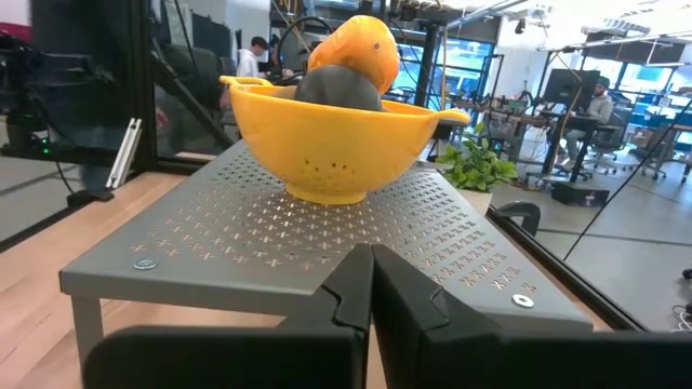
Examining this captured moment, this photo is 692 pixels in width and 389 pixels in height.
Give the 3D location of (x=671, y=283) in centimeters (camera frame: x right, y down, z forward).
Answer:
(223.7, 59.0, 236.7)

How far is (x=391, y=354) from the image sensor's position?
0.257 feet

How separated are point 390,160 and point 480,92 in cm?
535.6

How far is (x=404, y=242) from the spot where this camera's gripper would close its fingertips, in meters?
0.109

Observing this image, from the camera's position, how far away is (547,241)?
9.036 ft

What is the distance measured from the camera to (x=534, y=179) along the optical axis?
4272mm

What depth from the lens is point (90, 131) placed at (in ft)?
2.439

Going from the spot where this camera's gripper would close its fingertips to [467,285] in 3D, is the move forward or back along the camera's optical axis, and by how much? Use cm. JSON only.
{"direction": "forward", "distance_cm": 6.5}

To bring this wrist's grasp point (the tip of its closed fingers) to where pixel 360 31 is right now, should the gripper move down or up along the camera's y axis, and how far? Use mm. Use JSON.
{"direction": "up", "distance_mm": 126}

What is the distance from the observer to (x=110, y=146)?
75.8 cm

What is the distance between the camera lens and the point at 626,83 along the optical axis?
474.4 centimetres

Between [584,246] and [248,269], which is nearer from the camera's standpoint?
[248,269]

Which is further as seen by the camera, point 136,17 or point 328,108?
point 136,17

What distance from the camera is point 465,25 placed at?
5.000 meters

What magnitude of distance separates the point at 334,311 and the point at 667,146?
684.2cm

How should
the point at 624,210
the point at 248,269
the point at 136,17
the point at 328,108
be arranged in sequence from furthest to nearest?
the point at 624,210, the point at 136,17, the point at 328,108, the point at 248,269

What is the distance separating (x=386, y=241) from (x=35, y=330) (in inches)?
12.59

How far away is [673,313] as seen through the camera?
202.5cm

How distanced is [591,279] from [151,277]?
2813 mm

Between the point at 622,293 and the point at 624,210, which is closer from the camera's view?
the point at 622,293

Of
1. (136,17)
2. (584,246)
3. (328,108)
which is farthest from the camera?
(584,246)

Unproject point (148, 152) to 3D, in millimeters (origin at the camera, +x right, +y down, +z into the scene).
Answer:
(-400, -91, 719)

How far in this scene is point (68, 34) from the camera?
686 mm

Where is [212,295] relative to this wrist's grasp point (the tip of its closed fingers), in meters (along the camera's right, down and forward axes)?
(-0.066, 0.023, 0.039)

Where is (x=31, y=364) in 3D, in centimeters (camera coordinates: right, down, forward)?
(-24.1, 13.0, 27.0)

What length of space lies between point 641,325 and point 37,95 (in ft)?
3.446

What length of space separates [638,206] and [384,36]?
4.994 meters
